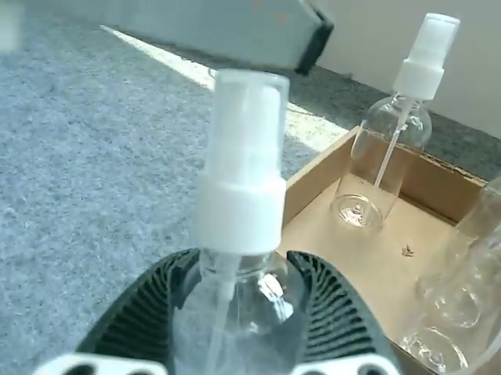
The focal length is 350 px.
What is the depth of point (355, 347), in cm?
8.0
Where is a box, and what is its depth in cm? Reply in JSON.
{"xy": [439, 191], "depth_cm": 27.4}
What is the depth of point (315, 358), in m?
0.08
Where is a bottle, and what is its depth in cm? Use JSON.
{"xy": [395, 125], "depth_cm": 20.7}
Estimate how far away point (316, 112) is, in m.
0.38
